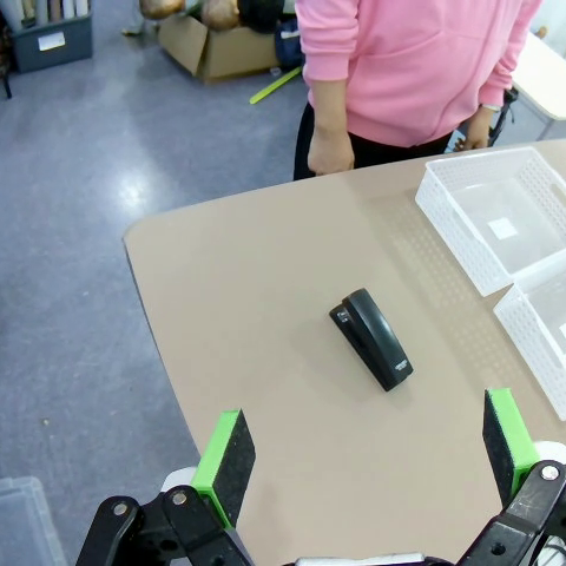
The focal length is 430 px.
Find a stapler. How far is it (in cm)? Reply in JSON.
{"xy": [372, 340], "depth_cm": 46.6}
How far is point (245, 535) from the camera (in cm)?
36.9
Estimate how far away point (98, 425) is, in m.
1.140
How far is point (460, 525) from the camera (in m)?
0.424
